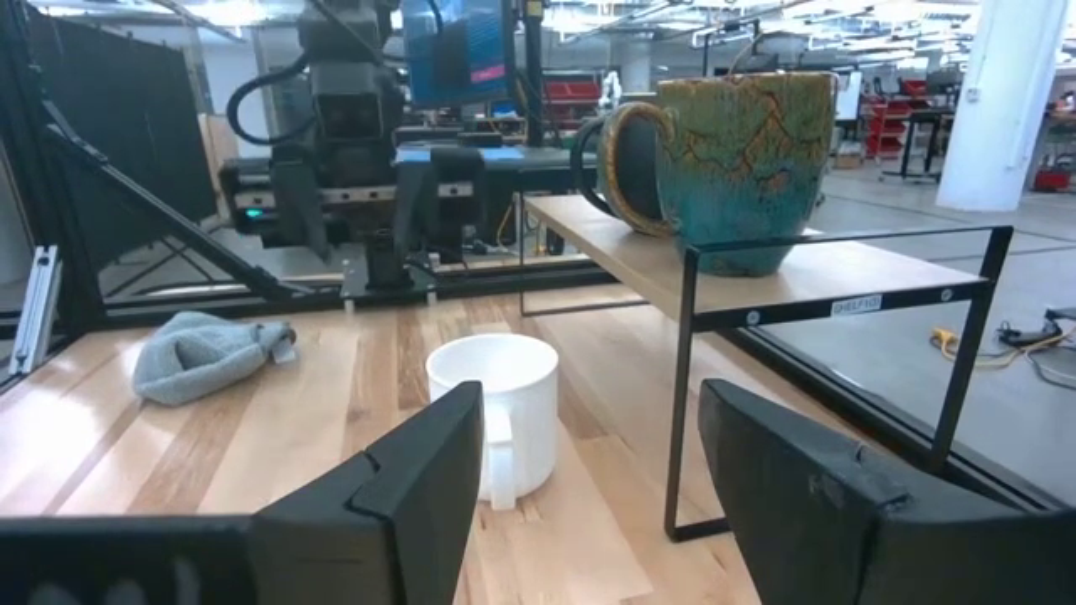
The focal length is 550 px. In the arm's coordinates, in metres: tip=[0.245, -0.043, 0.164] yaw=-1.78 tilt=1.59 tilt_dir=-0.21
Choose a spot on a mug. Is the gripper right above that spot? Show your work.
Mug: at (742, 125)
Spot straight below the gripper: below the image
Error right in the image ~ 0.094 m
Error up in the image ~ 0.207 m
Image right, in the arm's axes = (cos(yaw), sin(yaw)) = (cos(-1.78), sin(-1.78)) = (-0.208, -0.978)
Image up, in the arm's axes = (-sin(yaw), cos(yaw)) = (0.978, -0.208)
Move = error right * image right + error up * image up = 0.094 * (-0.208, -0.978) + 0.207 * (0.978, -0.208) = (0.183, -0.135) m
Goal = tip + move = (0.245, -0.043) + (0.183, -0.135) = (0.428, -0.178) m
Distance to move = sqrt(0.183**2 + (-0.135)**2) = 0.227 m
Lined up (within 0.02 m)? 0.227 >= 0.02, so no
